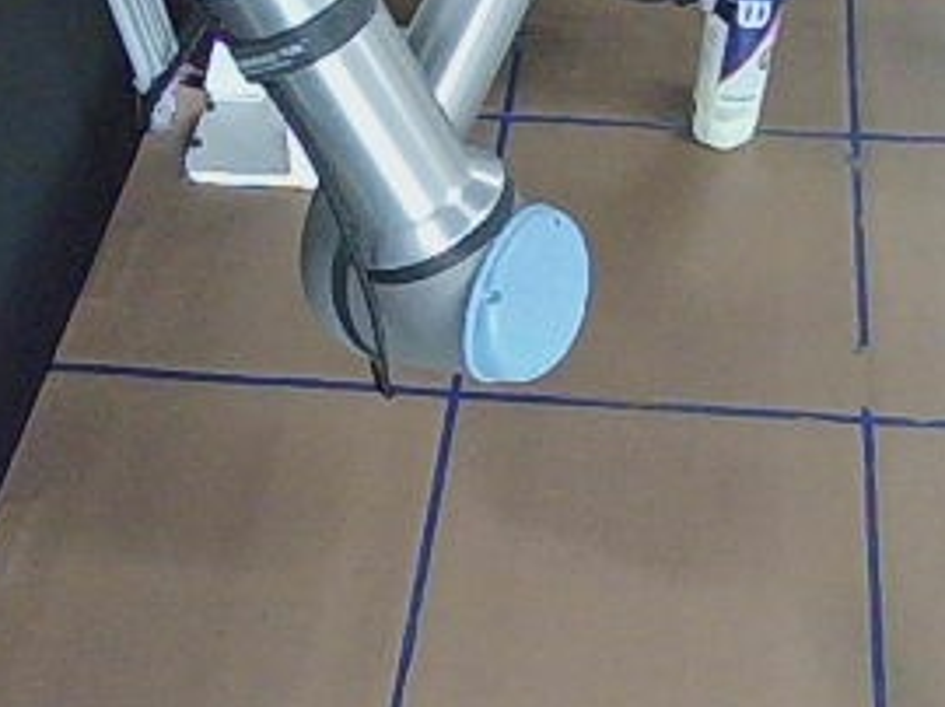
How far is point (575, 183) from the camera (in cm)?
141.8
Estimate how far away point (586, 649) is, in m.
1.10
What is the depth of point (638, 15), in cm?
158.9
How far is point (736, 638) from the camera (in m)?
1.10
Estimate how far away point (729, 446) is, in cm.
122.1
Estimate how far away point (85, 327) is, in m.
1.30
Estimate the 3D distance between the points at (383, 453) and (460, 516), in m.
0.10
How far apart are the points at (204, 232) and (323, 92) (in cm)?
71.6
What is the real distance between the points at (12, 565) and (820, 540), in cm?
72.1
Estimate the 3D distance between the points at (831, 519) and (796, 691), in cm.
17.6
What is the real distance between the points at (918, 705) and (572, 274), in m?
0.48
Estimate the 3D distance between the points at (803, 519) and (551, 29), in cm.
74.1
